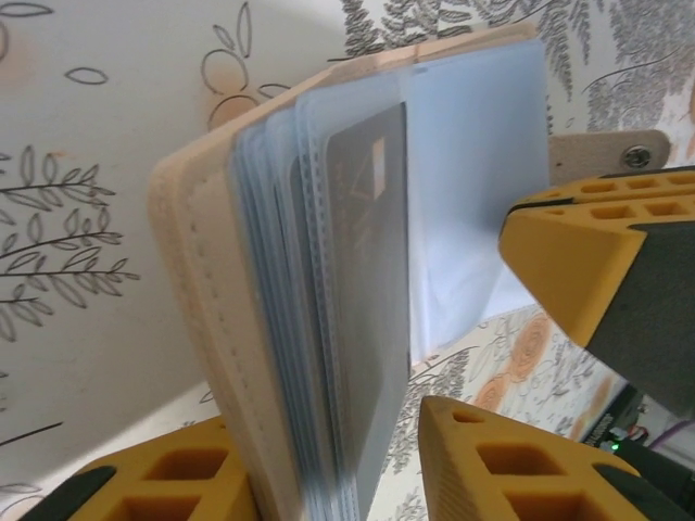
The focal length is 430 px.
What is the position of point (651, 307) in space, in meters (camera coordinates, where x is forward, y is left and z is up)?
(0.106, -0.077, -0.012)

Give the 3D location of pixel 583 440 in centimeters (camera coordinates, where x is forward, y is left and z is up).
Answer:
(35.8, -20.3, -15.2)

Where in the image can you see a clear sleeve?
(326, 217)

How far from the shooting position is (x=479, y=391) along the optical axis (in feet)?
0.664

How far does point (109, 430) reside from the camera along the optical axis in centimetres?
9.2

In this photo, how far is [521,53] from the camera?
13.6 centimetres

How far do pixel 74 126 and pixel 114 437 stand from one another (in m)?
0.065

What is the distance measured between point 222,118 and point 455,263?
0.093 meters

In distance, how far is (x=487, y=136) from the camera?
0.449 feet

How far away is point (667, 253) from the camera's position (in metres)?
0.100

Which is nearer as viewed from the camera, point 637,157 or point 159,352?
point 159,352

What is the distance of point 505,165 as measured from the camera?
14.5 centimetres

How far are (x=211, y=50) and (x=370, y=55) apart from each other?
43 mm

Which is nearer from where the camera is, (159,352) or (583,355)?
(159,352)

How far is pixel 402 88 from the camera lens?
115 millimetres

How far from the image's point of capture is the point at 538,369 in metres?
0.244

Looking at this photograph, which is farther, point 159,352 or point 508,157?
point 508,157

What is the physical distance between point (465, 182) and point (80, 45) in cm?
10.8
